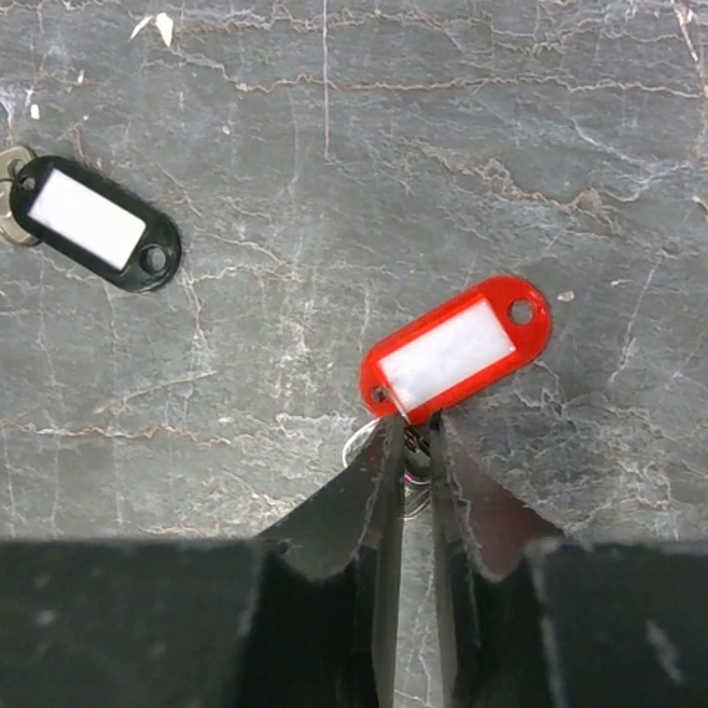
Find the true width of the black-tagged key at (75, 210).
A: 23 millimeters
B: 10 millimeters
Answer:
A
I need the width of the red-tagged key at (480, 335).
Answer:
21 millimeters
How far is the black-tagged key at (75, 210) located from the red-tagged key at (480, 335)?
A: 237 millimeters
B: 109 millimeters
Answer:
B
Looking at this picture, how long is the red-tagged key at (480, 335)?
A: 24 millimeters
B: 49 millimeters
Answer:
B
